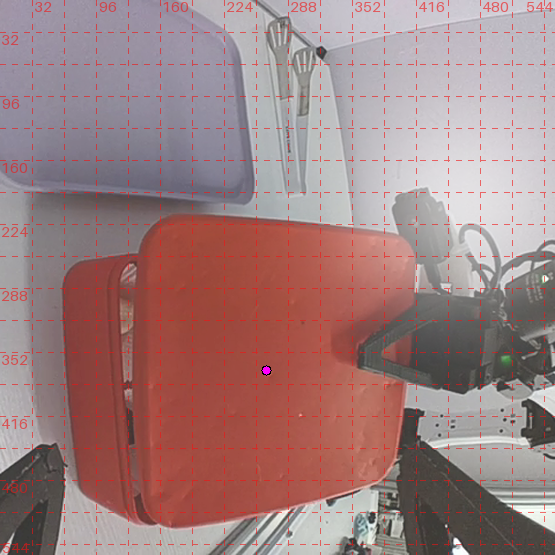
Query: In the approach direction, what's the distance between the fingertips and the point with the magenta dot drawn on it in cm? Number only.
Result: 11.1
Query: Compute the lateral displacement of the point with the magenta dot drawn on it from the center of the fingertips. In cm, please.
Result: right: 2.0
